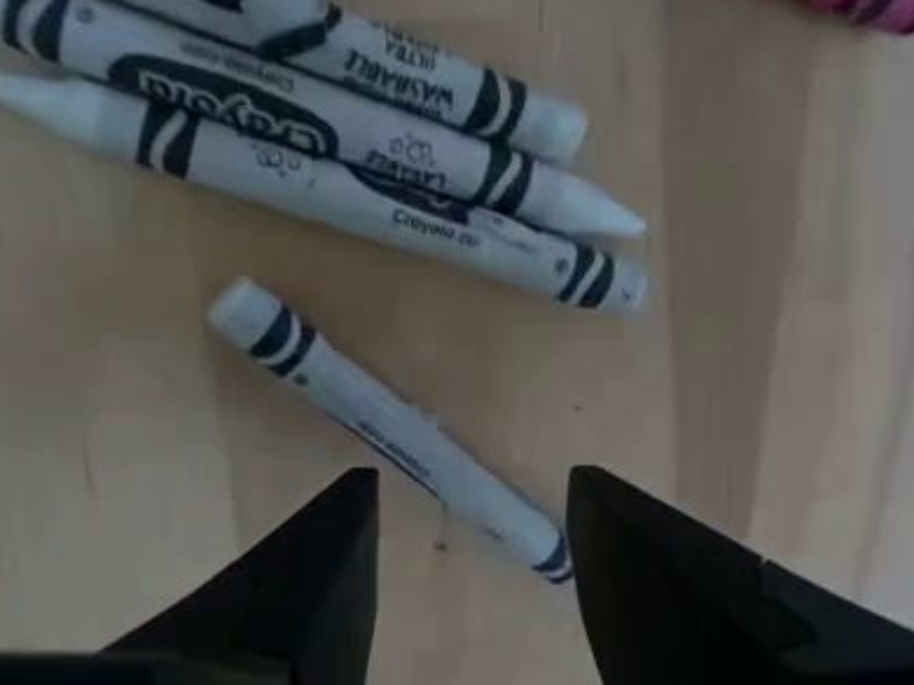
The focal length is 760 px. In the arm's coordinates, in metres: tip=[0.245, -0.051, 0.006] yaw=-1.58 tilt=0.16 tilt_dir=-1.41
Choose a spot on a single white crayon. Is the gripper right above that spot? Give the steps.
Single white crayon: pixel (382, 426)
Where the gripper would land: (462, 454)
Error right in the image ~ -0.013 m
Error up in the image ~ 0.007 m
Image right, in the arm's axes = (cos(yaw), sin(yaw)) = (cos(-1.58), sin(-1.58)) = (-0.009, -1.000)
Image up, in the arm's axes = (-sin(yaw), cos(yaw)) = (1.000, -0.009)
Move = error right * image right + error up * image up = -0.013 * (-0.009, -1.000) + 0.007 * (1.000, -0.009) = (0.007, 0.013) m
New position = tip + move = (0.245, -0.051) + (0.007, 0.013) = (0.252, -0.038) m
Distance to move = sqrt(0.007**2 + 0.013**2) = 0.015 m
Lined up (within 0.02 m)? 0.015 < 0.02, so yes
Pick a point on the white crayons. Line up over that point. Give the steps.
White crayons: pixel (319, 139)
Where the gripper would land: (462, 454)
Error right in the image ~ -0.021 m
Error up in the image ~ 0.049 m
Image right, in the arm's axes = (cos(yaw), sin(yaw)) = (cos(-1.58), sin(-1.58)) = (-0.009, -1.000)
Image up, in the arm's axes = (-sin(yaw), cos(yaw)) = (1.000, -0.009)
Move = error right * image right + error up * image up = -0.021 * (-0.009, -1.000) + 0.049 * (1.000, -0.009) = (0.049, 0.021) m
New position = tip + move = (0.245, -0.051) + (0.049, 0.021) = (0.294, -0.030) m
Distance to move = sqrt(0.049**2 + 0.021**2) = 0.053 m
Lined up to begin with (within 0.02 m)? 0.053 >= 0.02, so no
